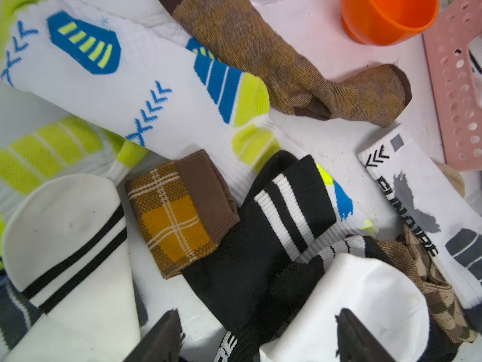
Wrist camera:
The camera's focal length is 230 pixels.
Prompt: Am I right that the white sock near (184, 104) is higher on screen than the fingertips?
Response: yes

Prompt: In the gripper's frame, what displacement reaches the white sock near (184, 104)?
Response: 5.2 cm left, then 5.8 cm up, then 13.1 cm forward

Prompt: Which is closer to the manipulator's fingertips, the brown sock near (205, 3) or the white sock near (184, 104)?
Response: the white sock

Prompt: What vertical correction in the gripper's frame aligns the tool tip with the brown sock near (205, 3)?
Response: 12.5 cm up

